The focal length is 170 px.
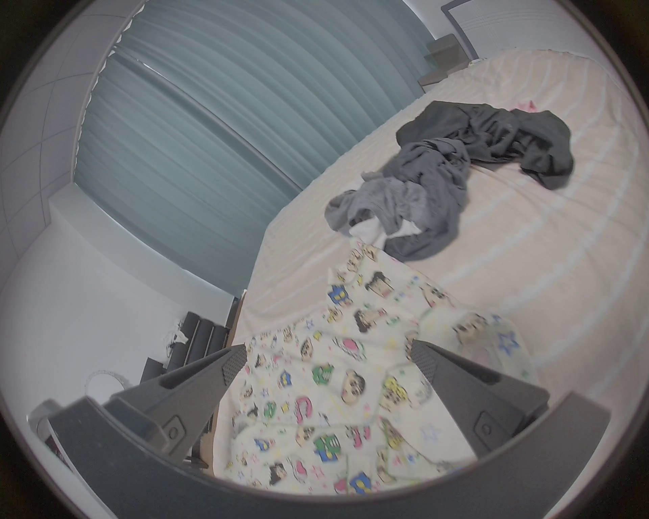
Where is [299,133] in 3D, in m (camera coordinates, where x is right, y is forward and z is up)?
(-0.181, 1.094, 0.910)

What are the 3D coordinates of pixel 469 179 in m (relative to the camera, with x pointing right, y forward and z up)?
(0.295, 0.273, 0.164)

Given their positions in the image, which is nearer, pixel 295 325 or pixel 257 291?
pixel 295 325

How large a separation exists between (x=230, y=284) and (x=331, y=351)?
2.15 meters

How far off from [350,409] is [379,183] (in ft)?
1.29

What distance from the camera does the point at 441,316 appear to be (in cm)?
19.0

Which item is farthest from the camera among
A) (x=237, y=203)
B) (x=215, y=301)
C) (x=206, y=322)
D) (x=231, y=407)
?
(x=215, y=301)

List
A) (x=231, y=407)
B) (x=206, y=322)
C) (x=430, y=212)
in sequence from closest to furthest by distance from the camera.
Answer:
(x=430, y=212) → (x=231, y=407) → (x=206, y=322)

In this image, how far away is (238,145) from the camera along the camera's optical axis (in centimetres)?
108.7

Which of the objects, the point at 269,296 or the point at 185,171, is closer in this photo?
the point at 269,296

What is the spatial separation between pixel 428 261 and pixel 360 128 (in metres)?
1.28

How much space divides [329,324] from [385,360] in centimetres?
13.9

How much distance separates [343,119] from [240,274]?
6.232 feet

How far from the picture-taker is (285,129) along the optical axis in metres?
1.06

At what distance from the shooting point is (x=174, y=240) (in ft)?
5.02

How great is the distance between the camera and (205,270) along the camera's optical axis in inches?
72.74

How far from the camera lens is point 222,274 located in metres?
1.93

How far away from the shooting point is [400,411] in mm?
167

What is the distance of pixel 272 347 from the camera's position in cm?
42.5

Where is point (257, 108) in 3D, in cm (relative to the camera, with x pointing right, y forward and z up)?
(-46.9, 93.7, 105.2)

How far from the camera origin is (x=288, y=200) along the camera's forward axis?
4.708ft

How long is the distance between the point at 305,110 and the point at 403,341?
1.41m

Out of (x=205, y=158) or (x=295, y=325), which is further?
(x=205, y=158)
